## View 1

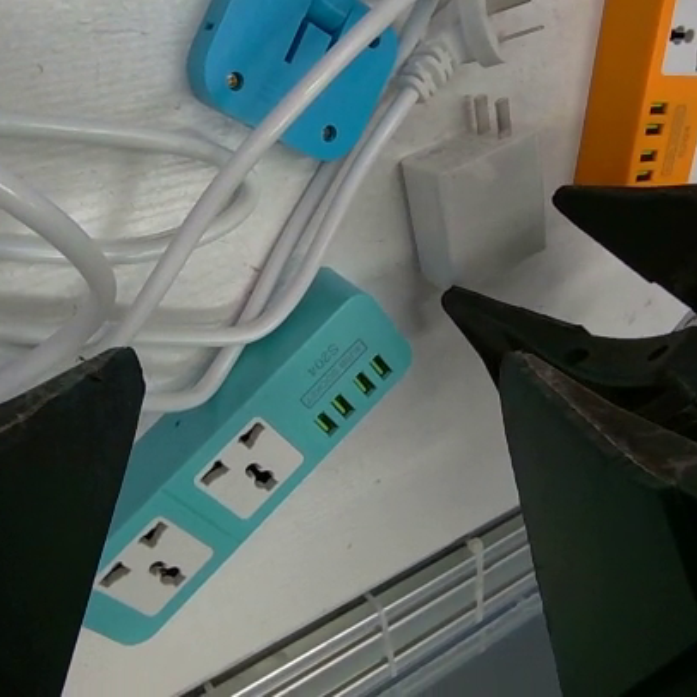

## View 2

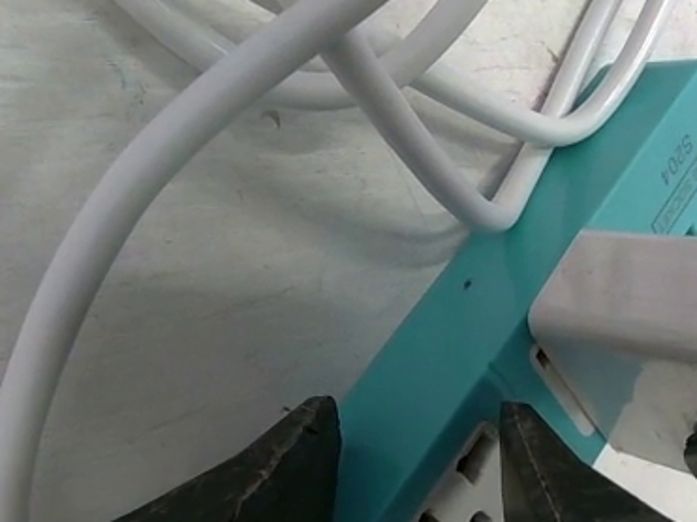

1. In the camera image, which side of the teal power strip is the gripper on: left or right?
left
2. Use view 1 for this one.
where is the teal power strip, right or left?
left
